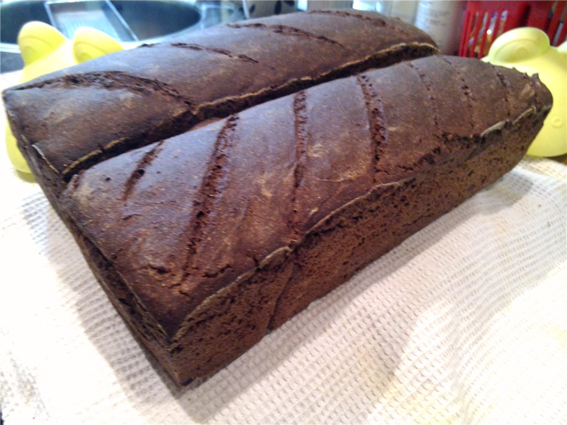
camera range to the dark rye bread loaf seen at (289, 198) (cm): 24
